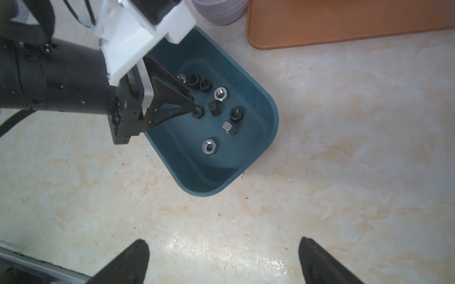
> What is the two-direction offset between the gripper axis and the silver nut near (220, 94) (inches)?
0.4 in to the left and 1.8 in up
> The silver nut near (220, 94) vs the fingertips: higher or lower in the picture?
higher
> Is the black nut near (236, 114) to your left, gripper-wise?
no
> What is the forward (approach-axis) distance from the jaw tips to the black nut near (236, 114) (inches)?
roughly 8.0 in
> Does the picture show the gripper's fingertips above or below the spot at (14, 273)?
above
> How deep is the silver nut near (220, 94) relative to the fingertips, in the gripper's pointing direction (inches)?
roughly 9.3 in
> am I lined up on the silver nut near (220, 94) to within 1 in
no
